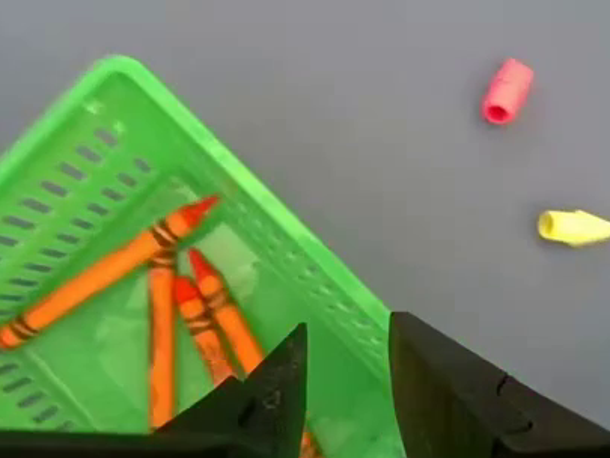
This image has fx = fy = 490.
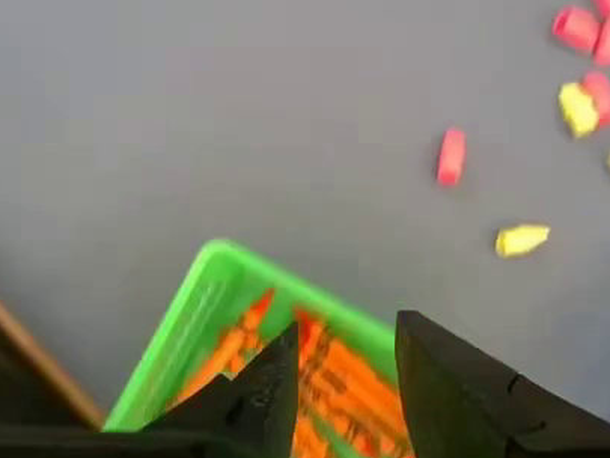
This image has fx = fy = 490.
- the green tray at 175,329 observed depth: 0.19 meters
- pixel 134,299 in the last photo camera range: 0.24 meters
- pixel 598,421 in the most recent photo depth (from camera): 0.06 meters
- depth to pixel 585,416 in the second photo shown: 0.06 meters
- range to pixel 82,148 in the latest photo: 0.24 meters
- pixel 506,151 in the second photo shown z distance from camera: 0.26 meters
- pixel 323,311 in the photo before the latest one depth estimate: 0.17 meters
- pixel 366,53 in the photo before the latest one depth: 0.18 meters
